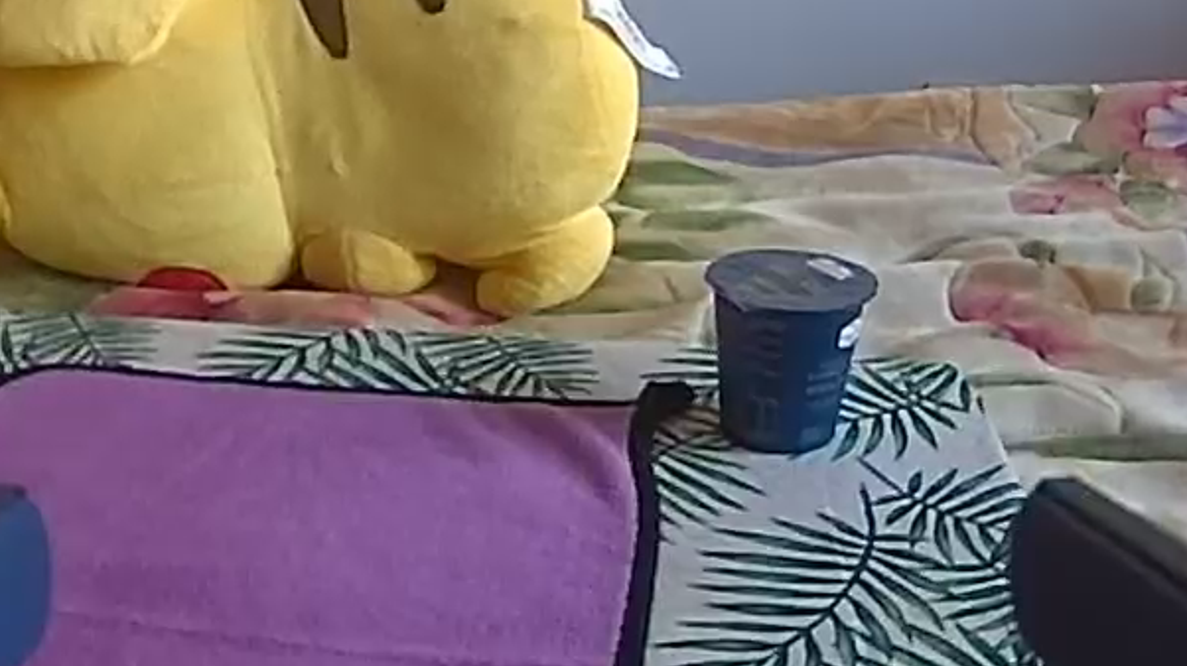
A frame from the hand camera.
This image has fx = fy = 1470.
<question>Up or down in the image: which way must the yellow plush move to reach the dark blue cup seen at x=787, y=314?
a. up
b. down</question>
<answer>b.</answer>
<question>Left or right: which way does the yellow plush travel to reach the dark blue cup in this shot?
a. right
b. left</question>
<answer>a.</answer>
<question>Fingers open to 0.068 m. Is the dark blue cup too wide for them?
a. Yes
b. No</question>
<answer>b.</answer>
